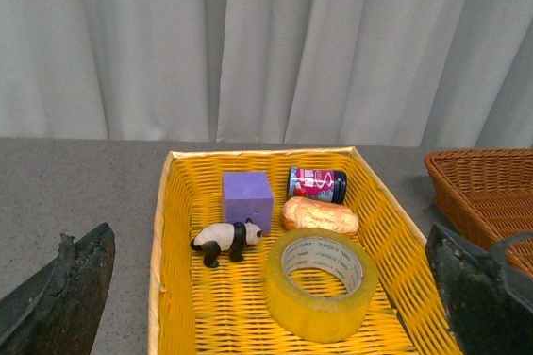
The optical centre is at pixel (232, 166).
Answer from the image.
1. Compute the offset of the yellow tape from the fingertips (where they meet when closed) in the camera frame, x forward, y right, z down, in cm.
24.4, 7.1, 12.2
